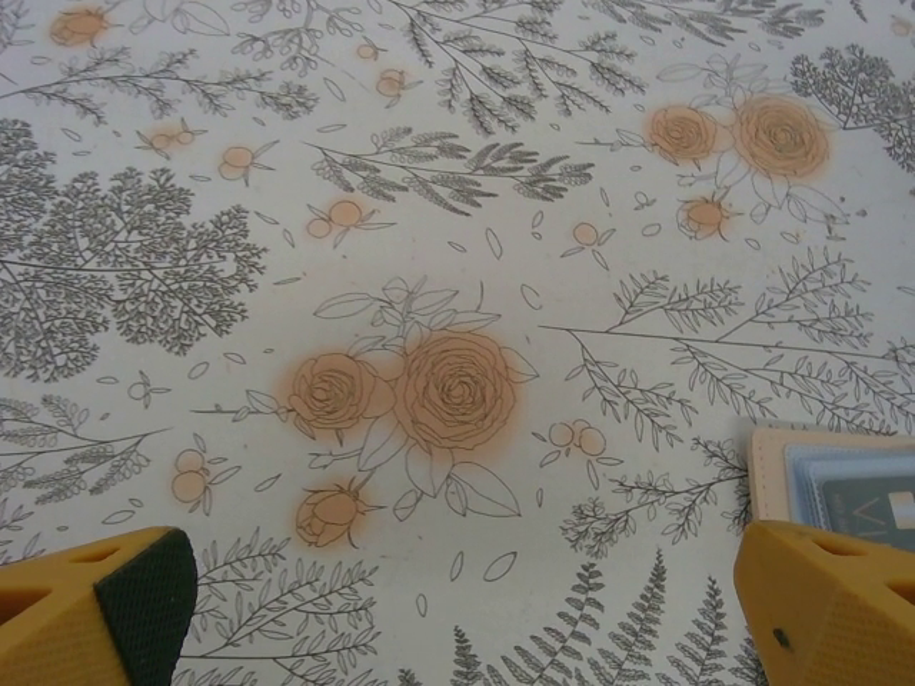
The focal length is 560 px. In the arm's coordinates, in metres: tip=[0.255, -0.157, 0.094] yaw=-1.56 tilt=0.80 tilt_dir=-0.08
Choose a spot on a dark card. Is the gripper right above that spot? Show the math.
Dark card: pixel (872, 508)
Where the gripper would land: (439, 552)
Offset right in the picture ≈ 0.135 m
Offset up in the picture ≈ 0.012 m
Picture right, in the arm's axes = (cos(yaw), sin(yaw)) = (cos(-1.56), sin(-1.56)) = (0.011, -1.000)
Picture up, in the arm's axes = (-sin(yaw), cos(yaw)) = (1.000, 0.011)
Move = offset right × picture right + offset up × picture up = 0.135 × (0.011, -1.000) + 0.012 × (1.000, 0.011) = (0.013, -0.135) m
Target = tip + move = (0.255, -0.157) + (0.013, -0.135) = (0.268, -0.292) m
Distance to move = √(0.013² + (-0.135)²) = 0.136 m
Lined up (within 0.02 m)? 0.136 ≥ 0.02, so no
